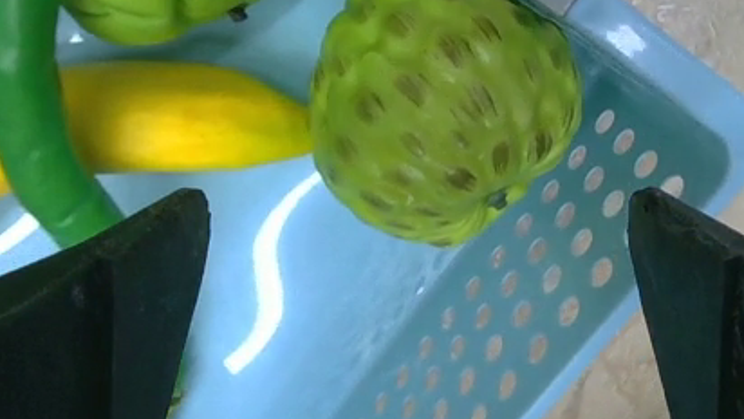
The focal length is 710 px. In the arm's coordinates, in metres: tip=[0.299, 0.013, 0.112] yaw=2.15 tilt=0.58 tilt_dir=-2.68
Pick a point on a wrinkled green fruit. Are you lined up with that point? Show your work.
Wrinkled green fruit: pixel (445, 89)
Spot straight below the gripper: (412, 169)
Offset right in the image ≈ 0.007 m
Offset up in the image ≈ 0.020 m
Image right, in the arm's axes = (cos(yaw), sin(yaw)) = (cos(2.15), sin(2.15)) = (-0.547, 0.837)
Image up, in the arm's axes = (-sin(yaw), cos(yaw)) = (-0.837, -0.547)
Move = offset right · image right + offset up · image up = 0.007 · (-0.547, 0.837) + 0.020 · (-0.837, -0.547) = (-0.021, -0.005) m
Goal = tip + move = (0.299, 0.013) + (-0.021, -0.005) = (0.278, 0.008) m
Length of the move = √((-0.021)² + (-0.005)²) = 0.022 m
Lined up (within 0.02 m)? 0.022 ≥ 0.02, so no
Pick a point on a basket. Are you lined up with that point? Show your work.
Basket: pixel (372, 369)
Spot straight below the gripper: (412, 169)
Offset right in the image ≈ -0.012 m
Offset up in the image ≈ -0.110 m
Image right, in the arm's axes = (cos(yaw), sin(yaw)) = (cos(2.15), sin(2.15)) = (-0.547, 0.837)
Image up, in the arm's axes = (-sin(yaw), cos(yaw)) = (-0.837, -0.547)
Move = offset right · image right + offset up · image up = -0.012 · (-0.547, 0.837) + (-0.110) · (-0.837, -0.547) = (0.099, 0.050) m
Goal = tip + move = (0.299, 0.013) + (0.099, 0.050) = (0.398, 0.063) m
Length of the move = √(0.099² + 0.050²) = 0.111 m
Lined up (within 0.02 m)? 0.111 ≥ 0.02, so no
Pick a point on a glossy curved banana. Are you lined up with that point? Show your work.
Glossy curved banana: pixel (141, 116)
Spot straight below the gripper: (412, 169)
Offset right in the image ≈ -0.074 m
Offset up in the image ≈ 0.003 m
Image right, in the arm's axes = (cos(yaw), sin(yaw)) = (cos(2.15), sin(2.15)) = (-0.547, 0.837)
Image up, in the arm's axes = (-sin(yaw), cos(yaw)) = (-0.837, -0.547)
Move = offset right · image right + offset up · image up = -0.074 · (-0.547, 0.837) + 0.003 · (-0.837, -0.547) = (0.038, -0.064) m
Goal = tip + move = (0.299, 0.013) + (0.038, -0.064) = (0.337, -0.051) m
Length of the move = √(0.038² + (-0.064)²) = 0.074 m
Lined up (within 0.02 m)? 0.074 ≥ 0.02, so no
